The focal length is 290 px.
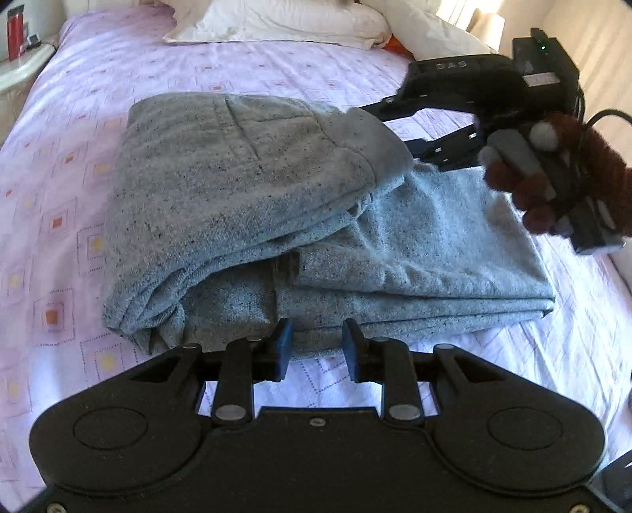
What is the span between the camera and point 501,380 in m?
0.070

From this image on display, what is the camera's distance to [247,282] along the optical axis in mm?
148

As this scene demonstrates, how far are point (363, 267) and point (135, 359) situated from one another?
0.423ft

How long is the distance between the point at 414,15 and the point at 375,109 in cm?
78.8

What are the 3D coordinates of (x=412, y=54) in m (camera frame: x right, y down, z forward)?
(0.293, -0.649, 0.733)

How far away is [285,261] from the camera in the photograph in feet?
0.502

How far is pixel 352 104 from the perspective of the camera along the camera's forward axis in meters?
0.357

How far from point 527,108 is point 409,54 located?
82.1 centimetres

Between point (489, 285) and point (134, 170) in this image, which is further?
point (489, 285)

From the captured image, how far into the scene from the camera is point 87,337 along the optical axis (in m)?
0.117

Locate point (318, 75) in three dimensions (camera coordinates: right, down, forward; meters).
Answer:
(-0.003, -0.292, 0.402)

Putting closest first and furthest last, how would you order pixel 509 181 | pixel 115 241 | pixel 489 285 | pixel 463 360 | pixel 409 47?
pixel 463 360 → pixel 115 241 → pixel 509 181 → pixel 489 285 → pixel 409 47

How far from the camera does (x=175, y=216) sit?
0.116 m

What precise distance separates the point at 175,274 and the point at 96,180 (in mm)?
150

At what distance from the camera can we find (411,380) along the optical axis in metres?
0.072

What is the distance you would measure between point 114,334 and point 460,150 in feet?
0.949

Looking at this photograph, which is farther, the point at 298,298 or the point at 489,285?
the point at 489,285

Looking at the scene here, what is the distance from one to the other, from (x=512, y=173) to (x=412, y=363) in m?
0.150

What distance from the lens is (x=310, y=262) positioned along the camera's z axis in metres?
0.145

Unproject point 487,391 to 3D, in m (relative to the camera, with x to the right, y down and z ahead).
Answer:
(0.042, 0.034, 0.061)

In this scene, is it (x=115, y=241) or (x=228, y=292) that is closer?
(x=115, y=241)

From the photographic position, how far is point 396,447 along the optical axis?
0.162ft

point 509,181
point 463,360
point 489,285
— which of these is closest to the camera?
point 463,360
